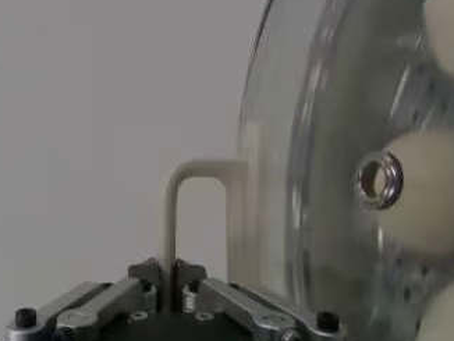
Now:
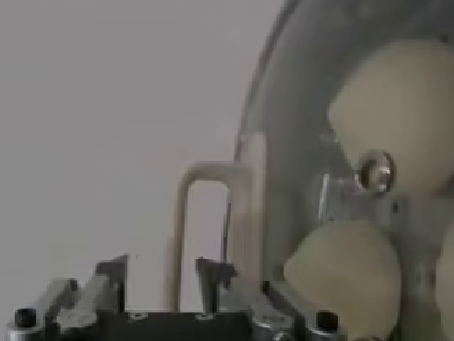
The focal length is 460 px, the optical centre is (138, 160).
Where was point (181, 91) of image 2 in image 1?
[222, 49]
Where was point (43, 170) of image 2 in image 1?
[86, 131]
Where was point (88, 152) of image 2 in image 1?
[129, 112]
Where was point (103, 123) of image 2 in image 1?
[144, 83]
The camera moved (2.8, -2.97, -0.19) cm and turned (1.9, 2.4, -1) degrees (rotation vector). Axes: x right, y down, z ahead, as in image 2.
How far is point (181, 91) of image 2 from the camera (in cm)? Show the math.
In image 1: (222, 49)
Lens distortion: small
With the camera's turn undone = (222, 49) rotated by (-1.9, -2.4, 1) degrees = (203, 67)
Parallax in y = 67 − 91 = -24 px
Pixels from centre = 67 − 160 = -93 px
Depth = (focal length × move down − pixels from centre × move ahead) ÷ parallax = (460 × (-2.97) − (-93) × (-0.19)) ÷ (-24) = (-1366.2 − 17.67) ÷ (-24) = -1383.87 ÷ (-24) = 57.7 cm
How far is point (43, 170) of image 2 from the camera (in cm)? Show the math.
In image 1: (86, 131)
Lens distortion: small
With the camera's turn undone = (86, 131) rotated by (-1.9, -2.4, 1) degrees = (67, 145)
Parallax in y = 145 − 170 = -25 px
Pixels from centre = 145 − 160 = -15 px
Depth = (focal length × move down − pixels from centre × move ahead) ÷ parallax = (460 × (-2.97) − (-15) × (-0.19)) ÷ (-25) = (-1366.2 − 2.85) ÷ (-25) = -1369.05 ÷ (-25) = 54.8 cm
